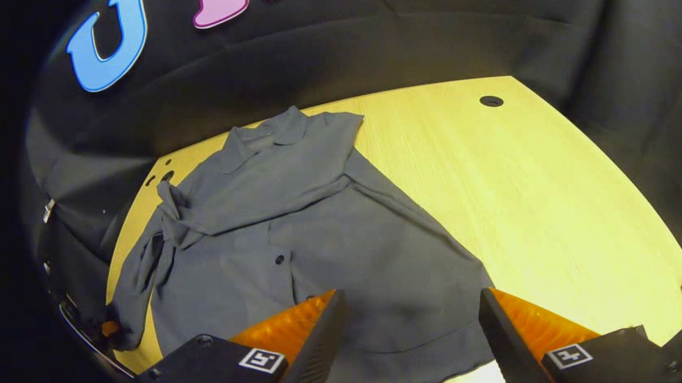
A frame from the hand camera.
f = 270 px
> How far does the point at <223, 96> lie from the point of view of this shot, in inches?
Approximately 21.7 inches.
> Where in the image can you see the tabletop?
<552, 210>
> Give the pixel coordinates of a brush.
I can't spot any brush.
